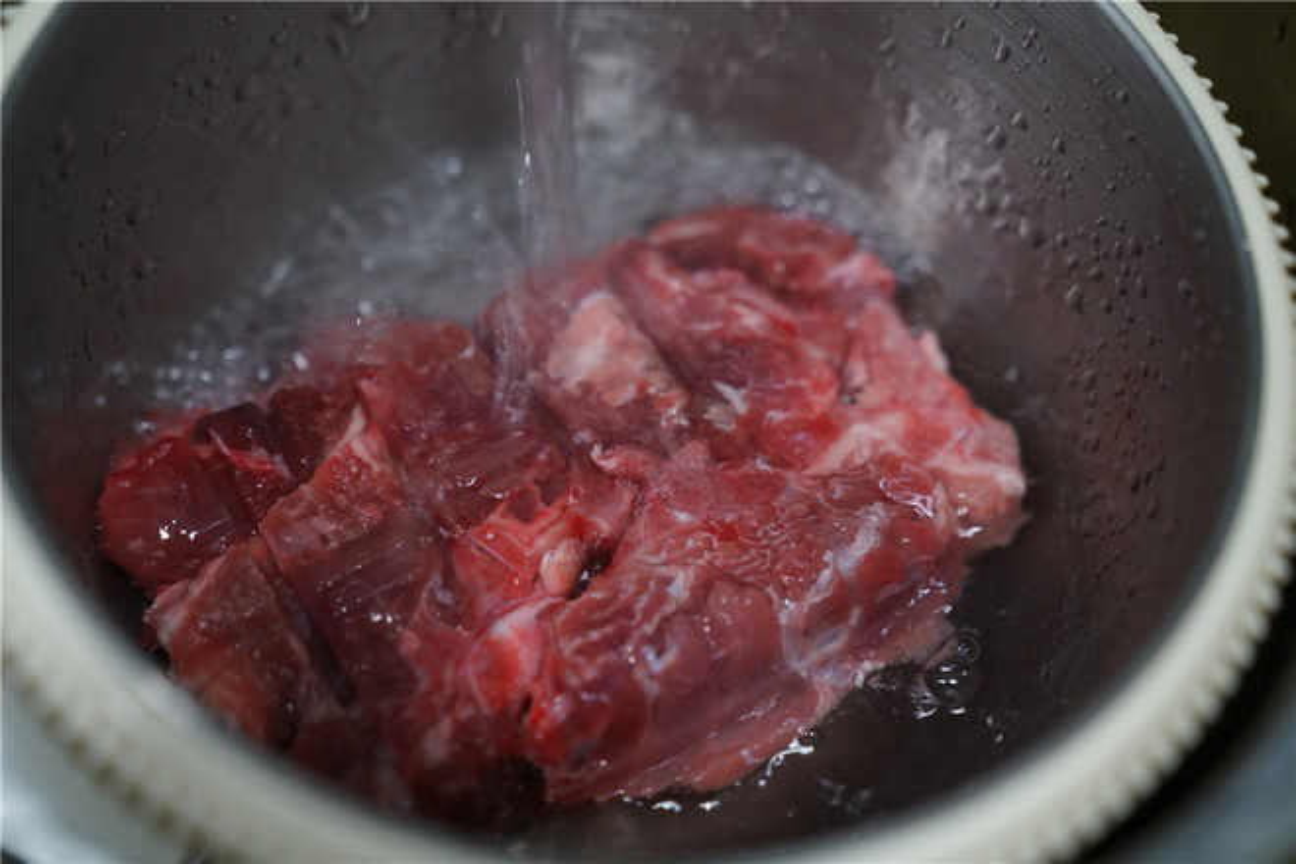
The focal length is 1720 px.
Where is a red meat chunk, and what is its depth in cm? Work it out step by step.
Location: (570, 521)
Edges: (146, 615), (1010, 434)
Apparent size = √((1010 - 146)² + (615 - 434)²) = 883 px
Physical size ≈ 15.5 cm
Distance = focal length × physical size / apparent size = 1720 × 15.5 / 883 = 30.2 cm
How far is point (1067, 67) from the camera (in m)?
0.31
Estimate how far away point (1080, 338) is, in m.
0.33
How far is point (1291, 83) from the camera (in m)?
0.34
